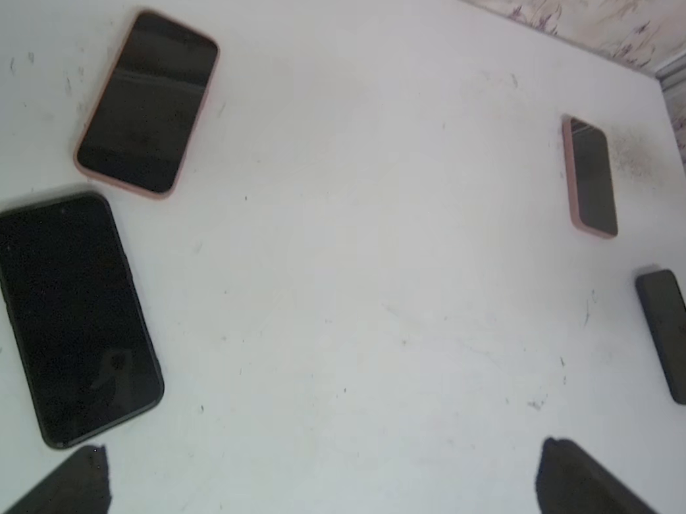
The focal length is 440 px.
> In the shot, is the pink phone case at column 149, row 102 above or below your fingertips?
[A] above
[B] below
A
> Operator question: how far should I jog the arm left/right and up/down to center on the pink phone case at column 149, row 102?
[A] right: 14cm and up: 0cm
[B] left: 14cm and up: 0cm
B
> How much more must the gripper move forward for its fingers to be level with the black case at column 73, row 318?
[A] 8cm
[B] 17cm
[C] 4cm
B
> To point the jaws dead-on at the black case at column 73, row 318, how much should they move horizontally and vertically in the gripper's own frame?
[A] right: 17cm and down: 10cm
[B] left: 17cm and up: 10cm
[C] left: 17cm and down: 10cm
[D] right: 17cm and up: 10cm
C
